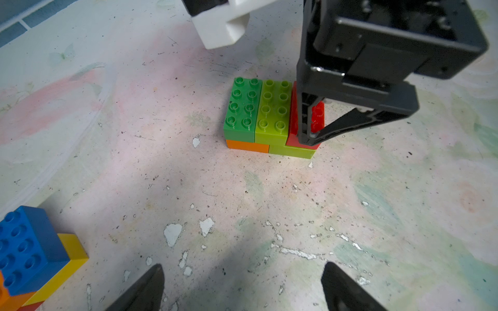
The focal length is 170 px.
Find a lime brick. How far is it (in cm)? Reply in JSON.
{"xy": [284, 150], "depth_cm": 18.6}
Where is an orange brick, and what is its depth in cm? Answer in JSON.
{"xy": [234, 145], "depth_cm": 19.3}
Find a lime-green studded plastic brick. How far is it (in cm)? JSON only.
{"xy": [274, 111], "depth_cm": 17.0}
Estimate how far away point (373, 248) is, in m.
0.16
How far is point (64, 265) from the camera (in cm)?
15.4
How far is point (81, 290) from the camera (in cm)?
16.5
